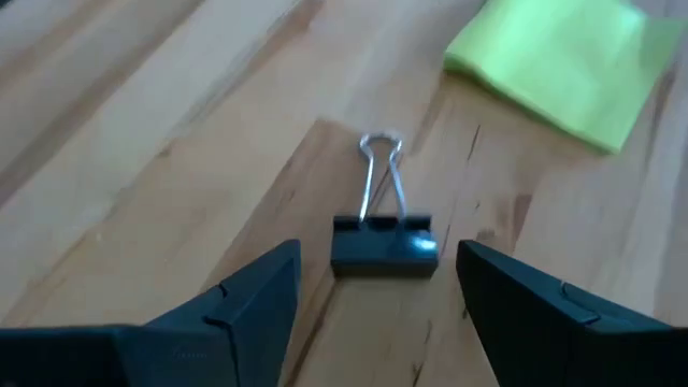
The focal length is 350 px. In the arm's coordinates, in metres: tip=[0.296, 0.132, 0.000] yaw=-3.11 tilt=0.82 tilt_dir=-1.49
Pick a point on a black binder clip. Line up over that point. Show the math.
Black binder clip: pixel (384, 246)
Going straight down, the gripper lands at: (384, 253)
Error right in the picture ≈ 0.000 m
Error up in the picture ≈ 0.002 m
Picture right, in the arm's axes = (cos(yaw), sin(yaw)) = (cos(-3.11), sin(-3.11)) = (-1.000, -0.032)
Picture up, in the arm's axes = (-sin(yaw), cos(yaw)) = (0.032, -1.000)
Move = error right × picture right + error up × picture up = 0.000 × (-1.000, -0.032) + 0.002 × (0.032, -1.000) = (0.000, -0.002) m
New position = tip + move = (0.296, 0.132) + (0.000, -0.002) = (0.296, 0.130) m
Length of the move = √(0.000² + (-0.002)²) = 0.002 m
Lined up before moving (within 0.02 m)? 0.002 < 0.02, so yes
